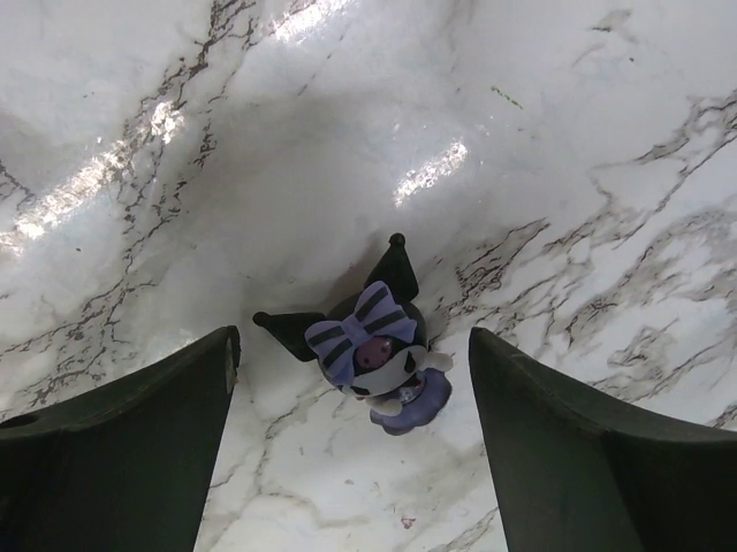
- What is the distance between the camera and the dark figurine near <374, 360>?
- 13.7 cm or so.
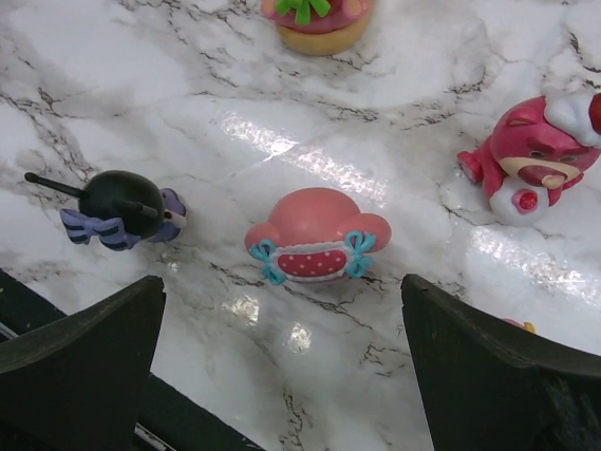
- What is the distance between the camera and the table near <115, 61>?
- 23.7 cm or so.
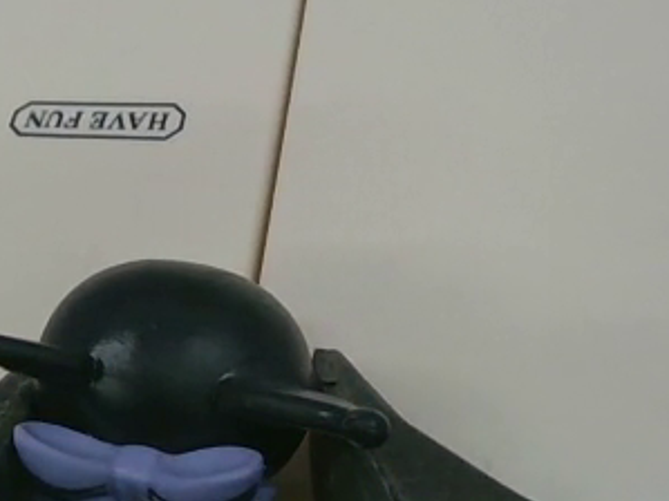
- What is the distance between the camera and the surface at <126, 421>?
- 11.2 cm or so.
